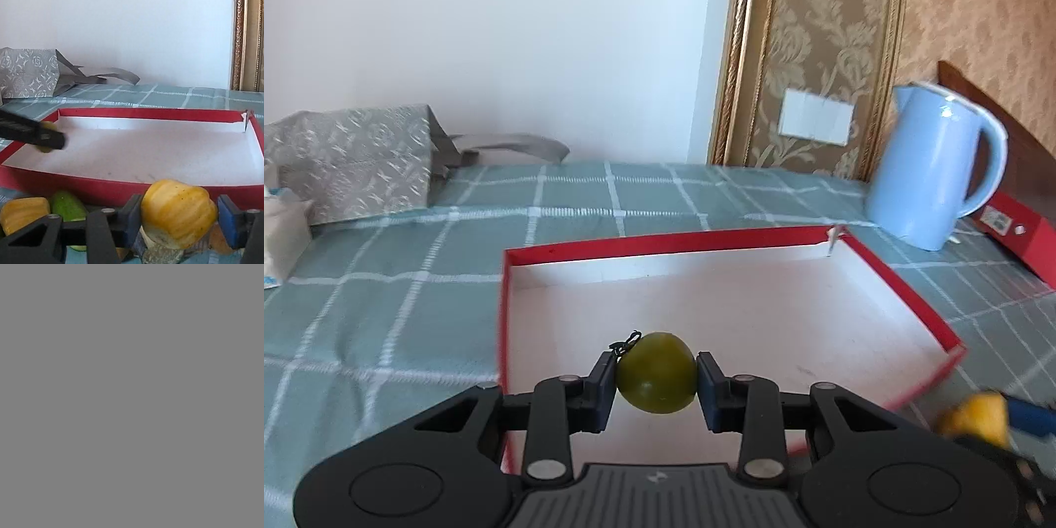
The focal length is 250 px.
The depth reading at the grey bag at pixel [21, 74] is 612 millimetres.
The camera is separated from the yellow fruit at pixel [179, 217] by 120 millimetres.
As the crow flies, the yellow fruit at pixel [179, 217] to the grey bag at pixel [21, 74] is 616 millimetres.
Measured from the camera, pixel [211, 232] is 183 millimetres away.
